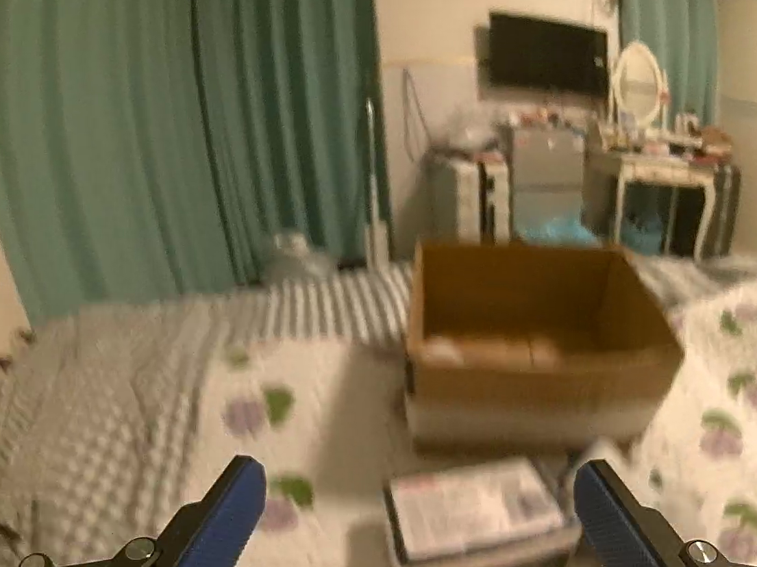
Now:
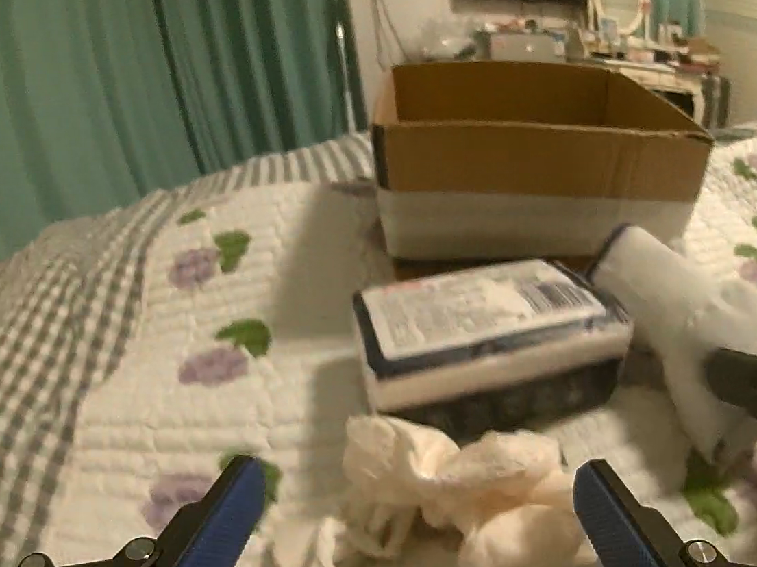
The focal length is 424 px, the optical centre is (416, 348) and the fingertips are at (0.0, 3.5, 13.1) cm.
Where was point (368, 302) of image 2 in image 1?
[395, 498]
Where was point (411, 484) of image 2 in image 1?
out of view
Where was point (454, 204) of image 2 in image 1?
[465, 413]
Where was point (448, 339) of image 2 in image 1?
[450, 541]
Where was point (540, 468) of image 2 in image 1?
out of view
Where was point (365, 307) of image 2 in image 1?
[393, 501]
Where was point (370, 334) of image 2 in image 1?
[396, 527]
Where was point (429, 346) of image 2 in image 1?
[437, 546]
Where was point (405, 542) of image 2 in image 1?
out of view
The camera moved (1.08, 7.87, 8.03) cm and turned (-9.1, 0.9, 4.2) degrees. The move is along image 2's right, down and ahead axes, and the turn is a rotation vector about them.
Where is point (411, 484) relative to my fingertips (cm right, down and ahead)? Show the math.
Match in image 1: out of view, so can't triangulate
Depth by eye ≈ 13.3 cm
Right of the camera = (x − centre x) × depth ÷ focal length = (411 − 416) × 13.3 ÷ 424 = -0.2 cm
Down from the camera = (y − centre y) × depth ÷ focal length = (484 − 348) × 13.3 ÷ 424 = 4.3 cm
Offset = (right, down, depth) − fingertips = (-0.2, 4.3, 13.3) − (0.0, 3.5, 13.1) = (-0.2, 0.8, 0.2) cm
Between the fingers? yes
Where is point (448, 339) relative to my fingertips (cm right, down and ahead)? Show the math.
Match in image 1: (450, 541)
Lens distortion: too large to triangulate
Depth by eye ≈ 16.4 cm
Right of the camera = (x − centre x) × depth ÷ focal length = (448 − 416) × 16.4 ÷ 424 = 1.2 cm
Down from the camera = (y − centre y) × depth ÷ focal length = (339 − 348) × 16.4 ÷ 424 = -0.3 cm
Offset = (right, down, depth) − fingertips = (1.2, -0.3, 16.4) − (0.0, 3.5, 13.1) = (1.2, -3.8, 3.3) cm
Between the fingers? no
